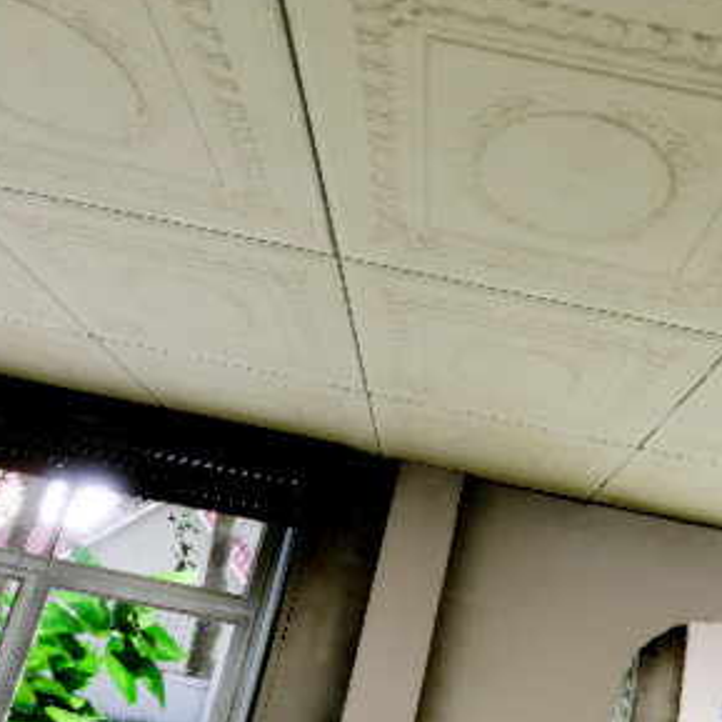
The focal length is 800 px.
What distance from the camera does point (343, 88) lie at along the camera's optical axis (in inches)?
56.1

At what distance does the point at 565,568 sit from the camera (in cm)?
352

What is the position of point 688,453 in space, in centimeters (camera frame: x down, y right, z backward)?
(33, 117, -268)

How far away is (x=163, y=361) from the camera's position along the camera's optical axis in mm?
3161

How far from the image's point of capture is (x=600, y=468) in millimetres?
3104

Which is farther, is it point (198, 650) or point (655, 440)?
point (198, 650)

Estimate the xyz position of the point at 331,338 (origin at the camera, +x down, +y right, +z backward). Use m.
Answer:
(-0.06, -0.07, -2.52)

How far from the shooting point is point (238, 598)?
144 inches

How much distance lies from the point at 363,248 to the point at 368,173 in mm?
311

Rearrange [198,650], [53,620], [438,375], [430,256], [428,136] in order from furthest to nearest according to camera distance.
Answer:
[198,650]
[53,620]
[438,375]
[430,256]
[428,136]

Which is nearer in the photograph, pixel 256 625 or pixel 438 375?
pixel 438 375

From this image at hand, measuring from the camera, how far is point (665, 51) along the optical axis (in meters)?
1.14

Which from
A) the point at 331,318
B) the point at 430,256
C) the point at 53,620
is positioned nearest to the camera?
the point at 430,256

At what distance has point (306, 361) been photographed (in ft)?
9.08

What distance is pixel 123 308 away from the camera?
273 centimetres

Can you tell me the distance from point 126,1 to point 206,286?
41.6 inches

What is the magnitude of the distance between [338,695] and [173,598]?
0.86 metres

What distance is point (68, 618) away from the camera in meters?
5.36

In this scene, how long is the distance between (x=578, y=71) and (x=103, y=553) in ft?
100

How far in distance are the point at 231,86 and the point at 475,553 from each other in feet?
8.54

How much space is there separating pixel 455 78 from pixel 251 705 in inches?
113

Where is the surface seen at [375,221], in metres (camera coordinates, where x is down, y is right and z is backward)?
(-0.30, 0.05, -1.80)
